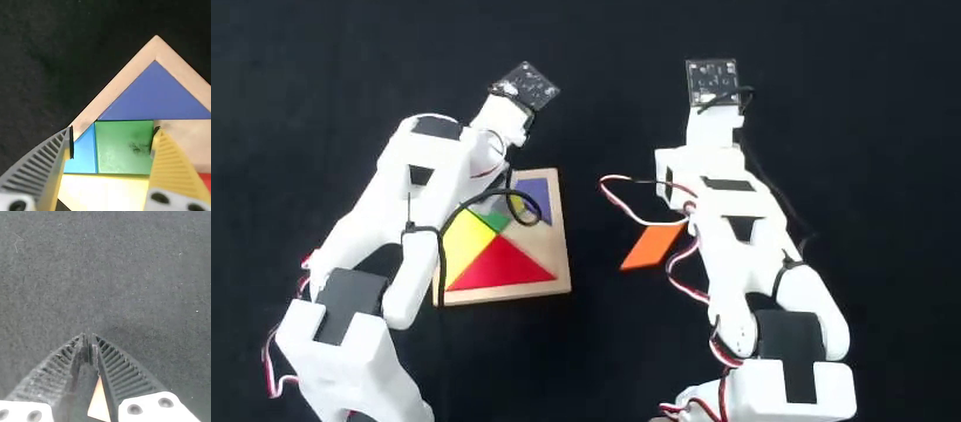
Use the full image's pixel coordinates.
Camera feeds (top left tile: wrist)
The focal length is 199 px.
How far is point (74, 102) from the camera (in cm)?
13.0
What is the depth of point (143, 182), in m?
0.131
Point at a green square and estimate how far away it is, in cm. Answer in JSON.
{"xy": [124, 147], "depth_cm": 12.8}
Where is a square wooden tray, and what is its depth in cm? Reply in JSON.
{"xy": [117, 87], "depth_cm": 12.1}
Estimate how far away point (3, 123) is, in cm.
14.3
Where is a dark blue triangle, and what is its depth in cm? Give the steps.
Position in the image: (153, 99)
Opposite edges: (155, 61), (155, 119)
Apparent span = 119 - 61 = 58 px
Physical span ≈ 3.5 cm
Distance from the camera = focal length · physical span / apparent span = 199 · 3.5 / 58 = 12.0 cm
